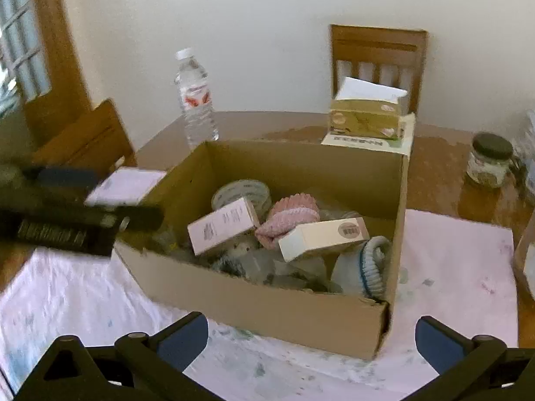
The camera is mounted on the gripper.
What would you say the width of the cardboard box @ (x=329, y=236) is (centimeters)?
Somewhere near 2.8 centimeters.
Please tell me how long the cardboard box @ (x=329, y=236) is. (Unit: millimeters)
Somewhere around 87 millimeters.
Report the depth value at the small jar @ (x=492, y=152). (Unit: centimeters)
The small jar @ (x=492, y=152) sits about 43.8 centimeters away.
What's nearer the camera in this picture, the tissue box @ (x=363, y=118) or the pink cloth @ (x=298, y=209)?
The nearer one is the pink cloth.
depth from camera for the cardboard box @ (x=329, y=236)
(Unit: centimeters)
That's 29.0 centimeters.
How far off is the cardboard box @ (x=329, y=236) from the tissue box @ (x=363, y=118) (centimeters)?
It comes to 34.8 centimeters.
